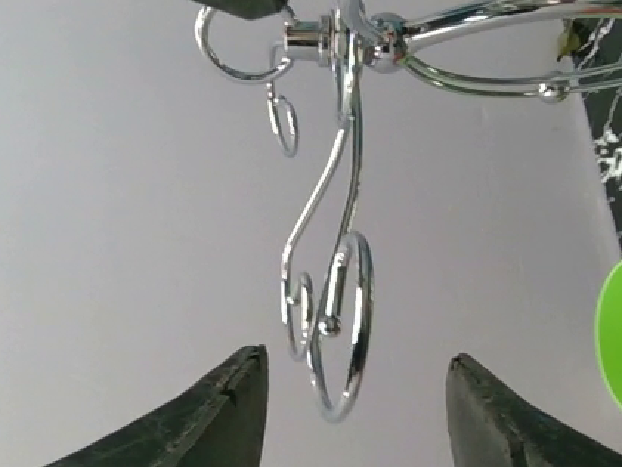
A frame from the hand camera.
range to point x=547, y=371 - 54.5 cm
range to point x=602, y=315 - 33.5 cm
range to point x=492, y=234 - 60.1 cm
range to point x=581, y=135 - 65.5 cm
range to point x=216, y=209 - 59.0 cm
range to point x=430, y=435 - 51.5 cm
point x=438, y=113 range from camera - 65.5 cm
